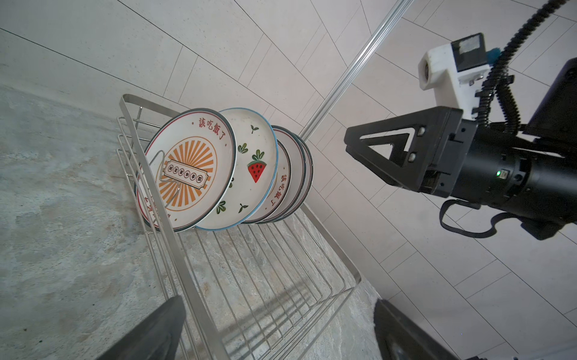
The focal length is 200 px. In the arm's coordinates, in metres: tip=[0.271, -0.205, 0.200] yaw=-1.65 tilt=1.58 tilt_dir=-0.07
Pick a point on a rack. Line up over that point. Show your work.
Rack: at (265, 265)
Spot straight below the gripper: below the image
Gap right in the image ≈ 0.105 m
Gap up in the image ≈ 0.246 m
Image right, in the arm's axes = (cos(yaw), sin(yaw)) = (cos(-1.65), sin(-1.65)) = (-0.079, -0.997)
Image up, in the arm's axes = (-sin(yaw), cos(yaw)) = (0.997, -0.079)
Move = gap right * image right + gap up * image up = 0.105 * (-0.079, -0.997) + 0.246 * (0.997, -0.079) = (0.237, -0.124) m
Target = tip + move = (0.271, -0.205) + (0.237, -0.124) = (0.508, -0.329) m
Distance to move = sqrt(0.237^2 + (-0.124)^2) = 0.267 m
Lined up before the move (within 0.02 m)? 0.267 >= 0.02, so no
